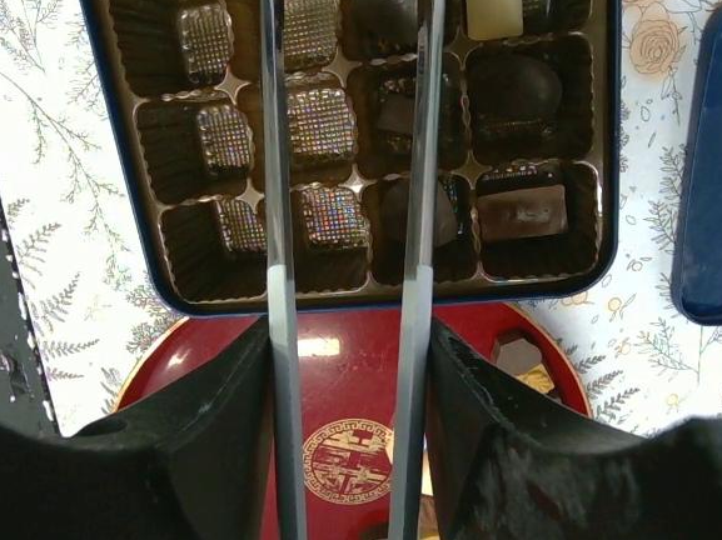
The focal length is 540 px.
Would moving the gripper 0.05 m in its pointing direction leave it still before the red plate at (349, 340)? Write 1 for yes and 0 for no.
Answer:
1
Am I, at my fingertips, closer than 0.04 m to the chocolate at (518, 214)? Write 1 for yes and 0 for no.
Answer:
0
